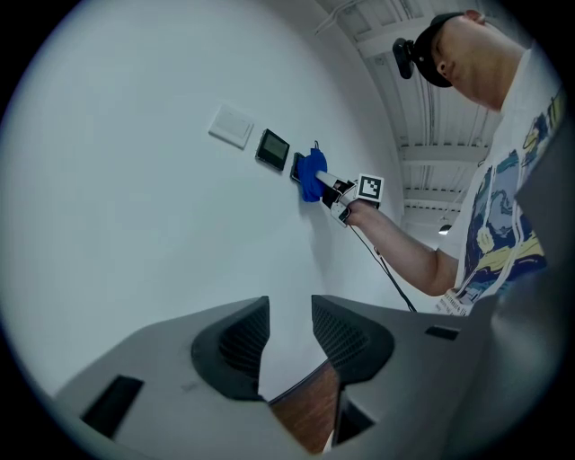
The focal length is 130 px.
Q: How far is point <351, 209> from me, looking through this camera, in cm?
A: Around 33.9 centimetres.
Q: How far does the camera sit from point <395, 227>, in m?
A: Around 0.293 metres.
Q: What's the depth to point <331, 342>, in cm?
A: Around 8.1 centimetres.
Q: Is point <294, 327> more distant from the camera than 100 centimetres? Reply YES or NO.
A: NO.
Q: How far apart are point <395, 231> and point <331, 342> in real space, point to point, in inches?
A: Around 12.7 inches.
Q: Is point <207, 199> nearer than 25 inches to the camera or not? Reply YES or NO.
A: YES.
